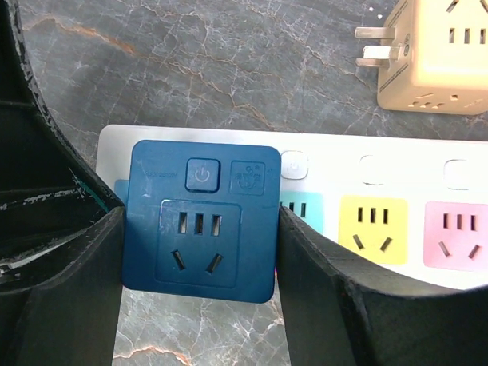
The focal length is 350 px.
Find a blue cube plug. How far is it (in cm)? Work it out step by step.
Pixel: (203, 188)
Edges: (196, 296), (206, 143)
Apparent size = √((206 − 196)² + (296 − 143)²) = 153 px
Real size ≈ 5.8 cm
Distance = focal length × real size / apparent size = 350 × 5.8 / 153 = 13.3 cm
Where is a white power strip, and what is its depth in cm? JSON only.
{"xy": [339, 168], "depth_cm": 18.2}
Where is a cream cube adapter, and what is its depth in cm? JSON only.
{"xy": [457, 57], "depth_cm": 15.5}
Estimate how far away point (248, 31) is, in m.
0.230
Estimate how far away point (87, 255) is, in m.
0.094
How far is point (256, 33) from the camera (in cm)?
22.9
